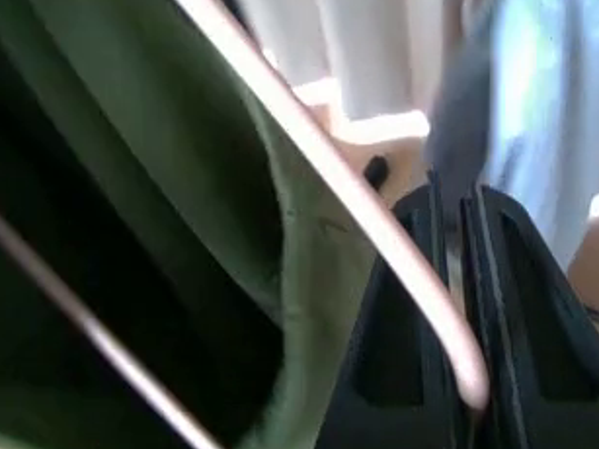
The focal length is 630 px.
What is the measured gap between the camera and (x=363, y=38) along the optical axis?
3.207 feet

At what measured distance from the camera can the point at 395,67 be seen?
1013 millimetres

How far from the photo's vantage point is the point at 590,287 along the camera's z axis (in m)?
1.04

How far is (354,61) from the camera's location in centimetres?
106.6

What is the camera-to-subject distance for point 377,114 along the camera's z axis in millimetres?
1194
